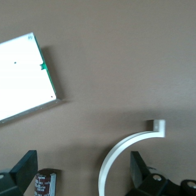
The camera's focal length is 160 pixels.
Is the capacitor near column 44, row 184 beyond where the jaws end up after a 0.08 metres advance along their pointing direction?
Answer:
Nope
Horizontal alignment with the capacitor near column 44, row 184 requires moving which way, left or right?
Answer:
Left
